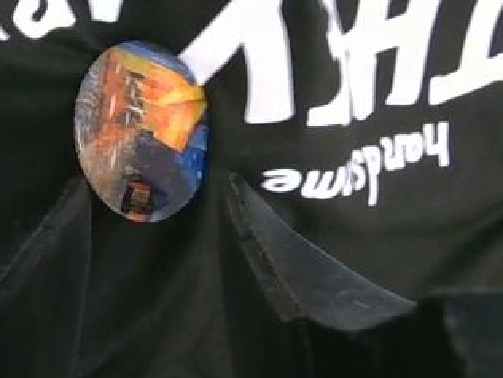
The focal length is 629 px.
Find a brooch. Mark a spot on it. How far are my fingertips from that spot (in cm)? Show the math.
Where the fingertips would meet: pixel (152, 187), depth ≈ 14.9 cm
Brooch: pixel (143, 131), depth ≈ 14.4 cm
Ahead = object depth - fingertip depth = 14.4 - 14.9 = -0.5 cm
Right of the fingertips ≈ -0.2 cm
Down from the fingertips ≈ -1.3 cm
Distance = sqrt(ahead^2 + right^2 + down^2) = sqrt((-0.5)^2 + (-0.2)^2 + (-1.3)^2) = 1.4 cm
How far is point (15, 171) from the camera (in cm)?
14.6
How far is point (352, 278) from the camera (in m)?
0.09
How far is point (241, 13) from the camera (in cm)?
16.1
